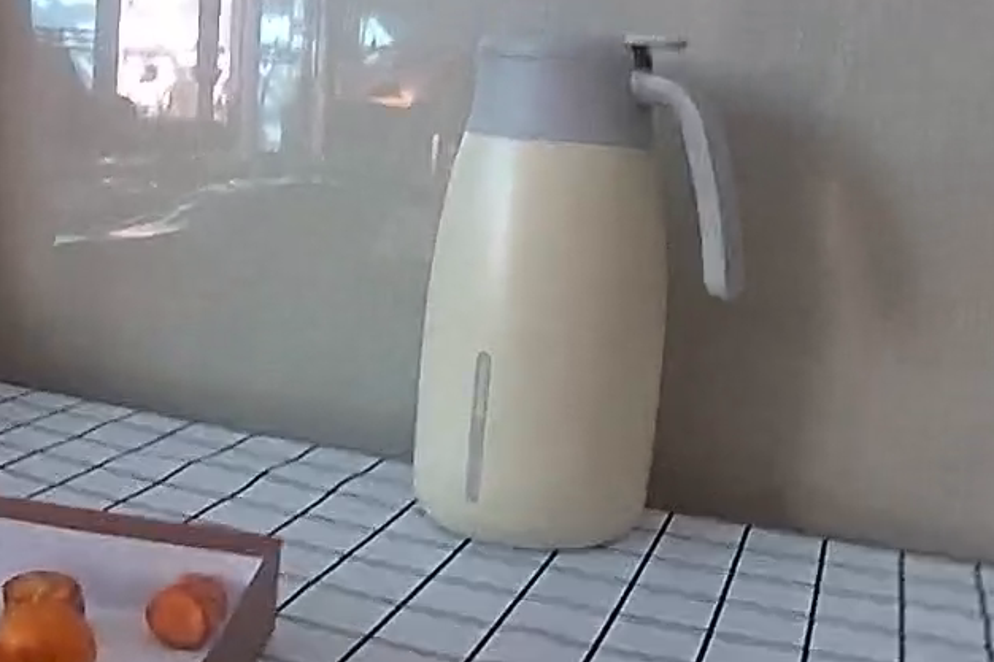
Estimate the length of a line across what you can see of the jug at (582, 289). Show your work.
Physical span ≈ 26.8 cm
Opposite edges: (551, 544), (614, 37)
Apparent span = √((614 − 551)² + (544 − 37)²) = 511 px
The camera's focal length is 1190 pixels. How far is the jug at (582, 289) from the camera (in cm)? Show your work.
Depth = focal length × physical span / apparent span = 1190 × 26.8 / 511 = 62.4 cm
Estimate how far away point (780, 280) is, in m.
0.68
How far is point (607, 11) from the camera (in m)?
0.69
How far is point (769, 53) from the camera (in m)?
0.65
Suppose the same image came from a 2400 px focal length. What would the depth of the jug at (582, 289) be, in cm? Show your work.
Depth = focal length × physical span / apparent span = 2400 × 26.8 / 511 = 125.9 cm
